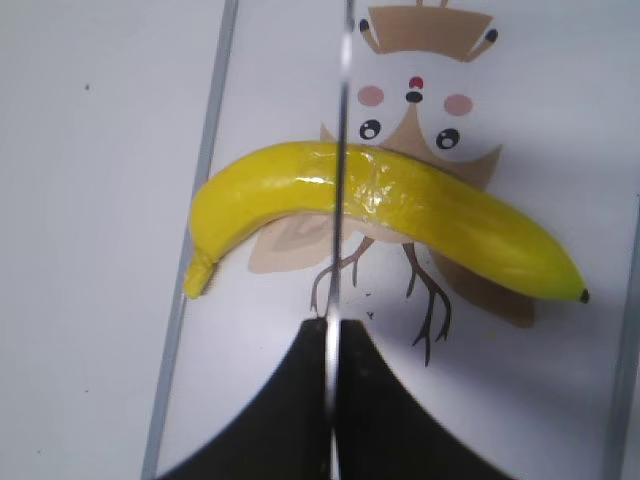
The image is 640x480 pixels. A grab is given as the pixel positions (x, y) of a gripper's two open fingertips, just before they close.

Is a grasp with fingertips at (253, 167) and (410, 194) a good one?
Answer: No

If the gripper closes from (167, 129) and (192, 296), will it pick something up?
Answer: No

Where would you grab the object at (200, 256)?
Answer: [[361, 122], [365, 250]]

